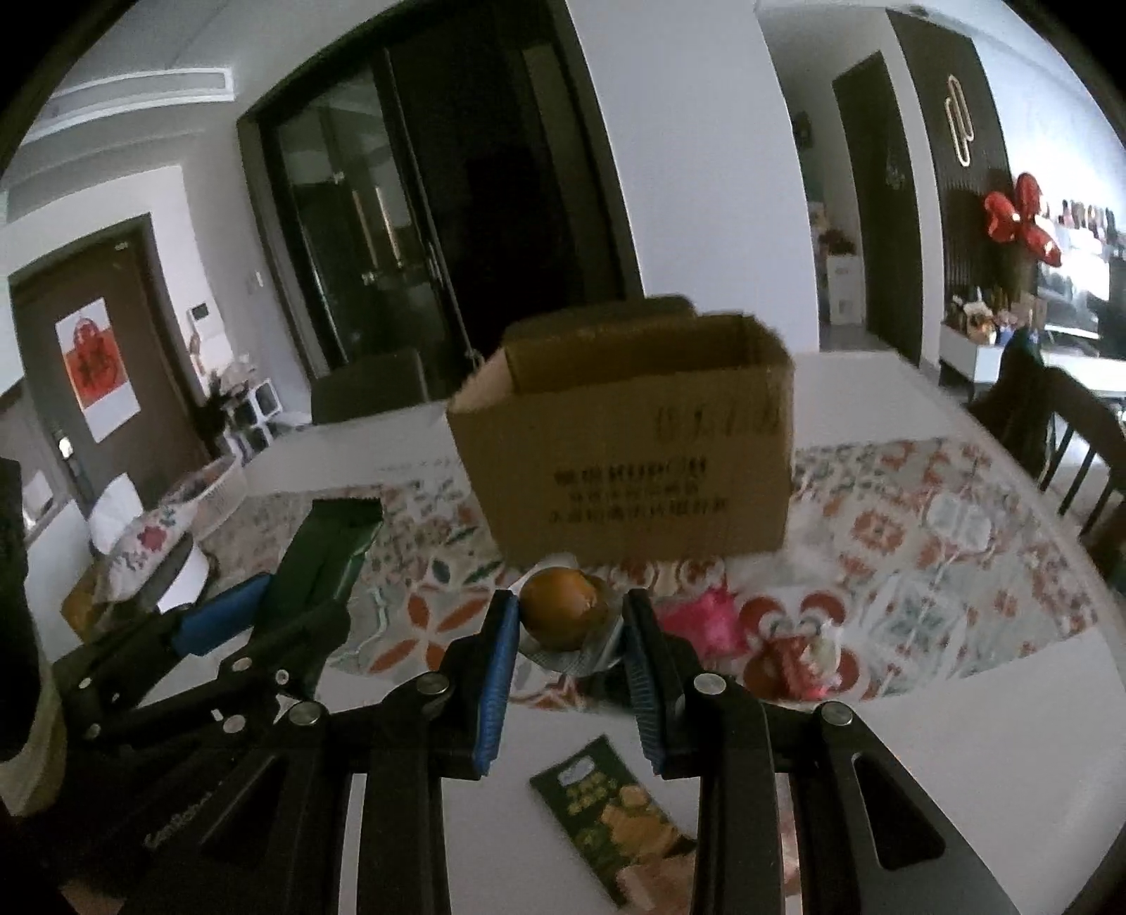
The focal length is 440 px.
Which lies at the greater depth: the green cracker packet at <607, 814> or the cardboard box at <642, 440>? Farther: the cardboard box
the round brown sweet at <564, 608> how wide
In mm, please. About 23 mm.
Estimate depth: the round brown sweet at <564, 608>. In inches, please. Somewhere near 4.6 in.
